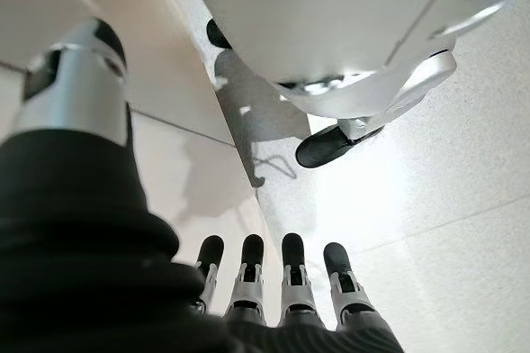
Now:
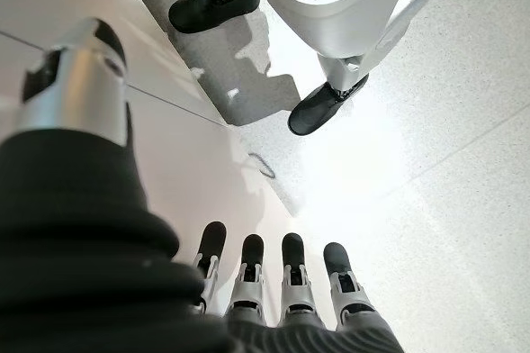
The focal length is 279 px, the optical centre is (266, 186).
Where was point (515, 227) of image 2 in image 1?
[501, 311]
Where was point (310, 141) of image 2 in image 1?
[313, 175]
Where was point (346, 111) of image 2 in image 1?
[355, 154]
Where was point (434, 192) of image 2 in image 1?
[426, 255]
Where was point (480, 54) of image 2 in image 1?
[501, 130]
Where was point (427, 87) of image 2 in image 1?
[441, 150]
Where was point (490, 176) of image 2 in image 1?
[487, 254]
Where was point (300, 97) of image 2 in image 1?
[311, 132]
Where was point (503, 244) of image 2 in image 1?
[485, 325]
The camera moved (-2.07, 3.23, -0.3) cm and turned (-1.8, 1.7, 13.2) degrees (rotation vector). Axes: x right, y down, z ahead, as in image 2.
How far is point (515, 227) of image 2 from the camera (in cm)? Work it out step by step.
Same point in image 1: (501, 311)
Lens distortion: too large to triangulate
Estimated depth ≈ 56.9 cm
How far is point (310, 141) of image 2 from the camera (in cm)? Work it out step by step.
Same point in image 1: (313, 175)
Lens distortion: small
Corrected for the turn = (313, 175) rotated by (1.8, -1.7, -13.2) degrees = (300, 157)
Shift in y = 157 − 141 = 16 px
Pixels from centre = 157 − 186 = -29 px
Depth = (focal length × move down − pixels from centre × move ahead) / shift = (279 × 3.23 − (-29) × (-0.3)) / 16 = (901.17 − 8.7) / 16 = 892.47 / 16 = 55.8 cm
